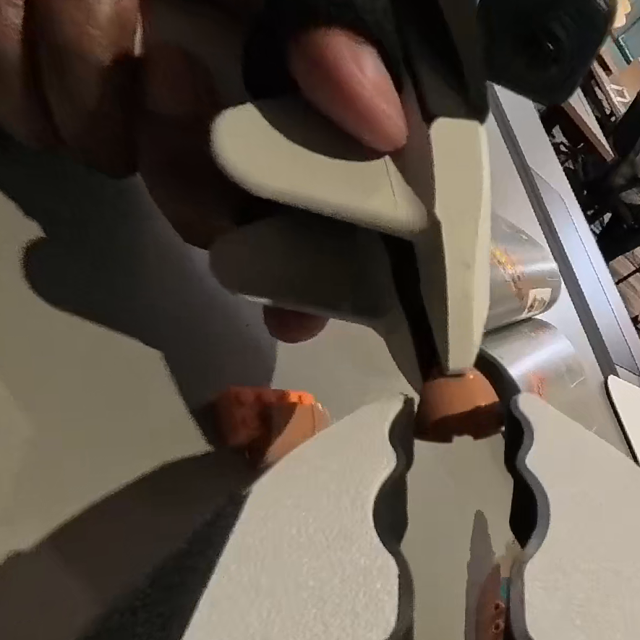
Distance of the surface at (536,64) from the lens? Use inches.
8.8 in
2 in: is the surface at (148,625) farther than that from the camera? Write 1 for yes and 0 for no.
1
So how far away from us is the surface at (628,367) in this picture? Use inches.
21.3 in
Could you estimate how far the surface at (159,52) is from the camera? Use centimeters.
16.8 cm
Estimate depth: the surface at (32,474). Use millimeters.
149 mm
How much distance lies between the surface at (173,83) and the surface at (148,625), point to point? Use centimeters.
13.1 cm
